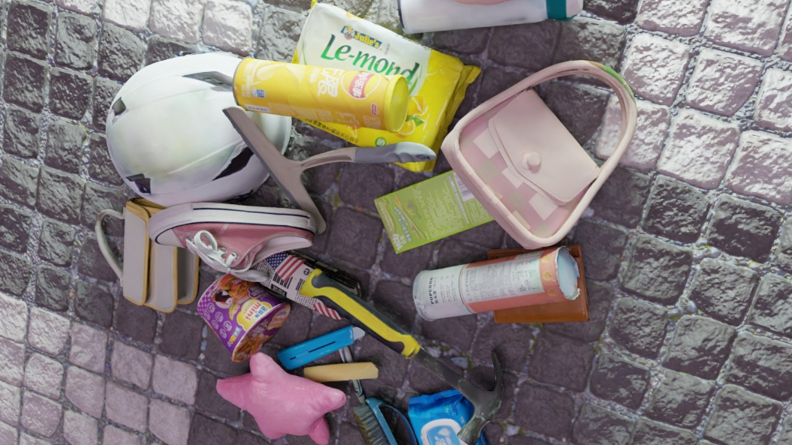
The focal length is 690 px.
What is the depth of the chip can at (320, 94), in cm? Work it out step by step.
Edge pixels: (232, 84), (408, 105)
Physical size across the line of sight ≈ 22.1 cm
Apparent size = √((408 - 232)² + (105 - 84)²) = 177 px
Distance from the camera = focal length × physical size / apparent size = 690 × 22.1 / 177 = 86.2 cm
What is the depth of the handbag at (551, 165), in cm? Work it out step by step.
Edge pixels: (484, 207), (619, 74)
Physical size across the line of sight ≈ 23.8 cm
Apparent size = √((619 - 484)² + (207 - 74)²) = 190 px
Distance from the camera = focal length × physical size / apparent size = 690 × 23.8 / 190 = 86.4 cm
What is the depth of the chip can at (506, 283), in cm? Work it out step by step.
Edge pixels: (412, 295), (579, 271)
Physical size across the line of sight ≈ 22.0 cm
Apparent size = √((579 - 412)² + (295 - 271)²) = 169 px
Distance from the camera = focal length × physical size / apparent size = 690 × 22.0 / 169 = 89.8 cm
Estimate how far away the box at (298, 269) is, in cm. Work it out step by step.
Edge pixels: (272, 255), (360, 295)
Physical size across the line of sight ≈ 14.4 cm
Apparent size = √((360 - 272)² + (295 - 255)²) = 97 px
Distance from the camera = focal length × physical size / apparent size = 690 × 14.4 / 97 = 102.4 cm
